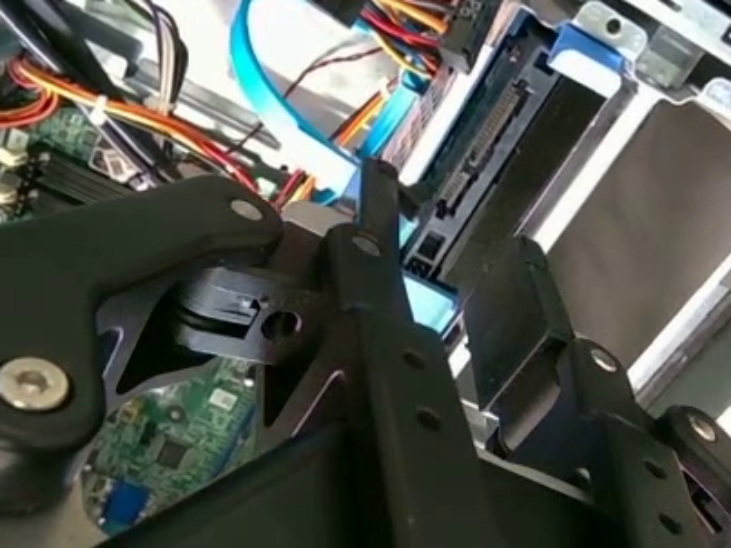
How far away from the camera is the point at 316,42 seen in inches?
12.44

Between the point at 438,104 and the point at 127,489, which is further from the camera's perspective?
the point at 127,489

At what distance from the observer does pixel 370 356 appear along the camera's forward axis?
0.291 feet

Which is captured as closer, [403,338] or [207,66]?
[403,338]

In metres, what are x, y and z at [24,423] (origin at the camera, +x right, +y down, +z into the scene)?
(-0.030, 0.013, 0.064)

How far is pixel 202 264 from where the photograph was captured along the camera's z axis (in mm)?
100

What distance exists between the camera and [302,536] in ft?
0.229

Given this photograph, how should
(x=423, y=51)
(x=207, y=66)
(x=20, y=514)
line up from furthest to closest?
(x=207, y=66), (x=423, y=51), (x=20, y=514)

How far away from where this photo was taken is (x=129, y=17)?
30.8 centimetres

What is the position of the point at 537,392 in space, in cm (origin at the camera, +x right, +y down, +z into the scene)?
(2.9, 2.0, 12.0)

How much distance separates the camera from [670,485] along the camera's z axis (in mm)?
92

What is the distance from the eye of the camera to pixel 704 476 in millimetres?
107

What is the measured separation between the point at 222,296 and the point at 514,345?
2.21 inches

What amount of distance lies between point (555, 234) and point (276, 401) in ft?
0.340

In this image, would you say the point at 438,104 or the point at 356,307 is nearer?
the point at 356,307

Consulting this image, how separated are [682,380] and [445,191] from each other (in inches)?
3.12

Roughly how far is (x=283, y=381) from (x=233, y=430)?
1.026 feet

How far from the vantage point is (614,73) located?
0.157 metres

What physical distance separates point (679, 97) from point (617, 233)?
0.124 meters

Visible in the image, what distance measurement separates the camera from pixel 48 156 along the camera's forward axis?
32.9 cm

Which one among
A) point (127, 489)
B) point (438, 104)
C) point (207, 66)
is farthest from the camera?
point (127, 489)

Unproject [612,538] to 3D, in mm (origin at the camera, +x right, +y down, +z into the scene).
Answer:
(29, 32, 84)

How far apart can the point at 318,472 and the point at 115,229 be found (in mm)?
42
